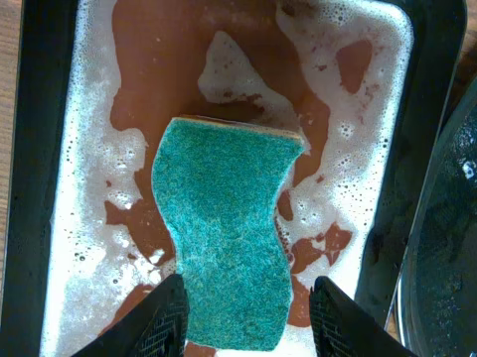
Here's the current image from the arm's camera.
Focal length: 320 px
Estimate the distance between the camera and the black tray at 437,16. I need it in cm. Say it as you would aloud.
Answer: Sixteen centimetres
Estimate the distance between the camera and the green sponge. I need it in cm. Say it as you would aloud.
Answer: Fifteen centimetres
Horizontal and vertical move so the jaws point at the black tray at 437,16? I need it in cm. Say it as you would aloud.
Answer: Nine centimetres to the right, eight centimetres up
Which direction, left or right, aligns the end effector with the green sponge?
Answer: Left
